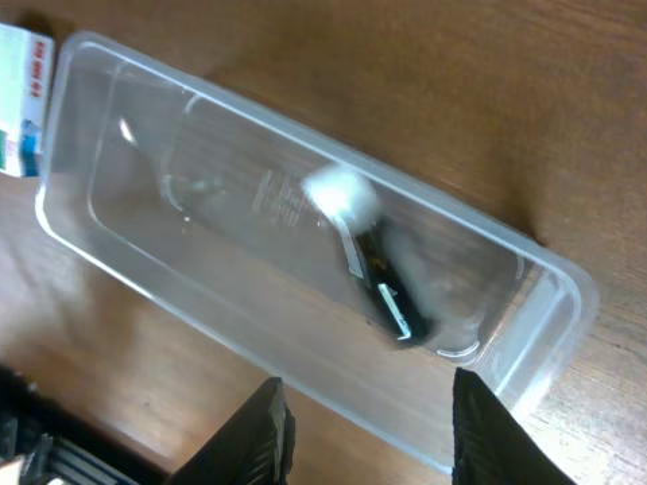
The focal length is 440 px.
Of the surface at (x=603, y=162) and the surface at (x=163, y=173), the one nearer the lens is the surface at (x=603, y=162).
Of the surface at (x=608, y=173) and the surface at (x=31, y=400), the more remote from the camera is the surface at (x=31, y=400).
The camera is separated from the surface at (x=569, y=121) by 26.3 cm.
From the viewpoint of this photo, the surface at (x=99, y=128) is 34.0 cm away.
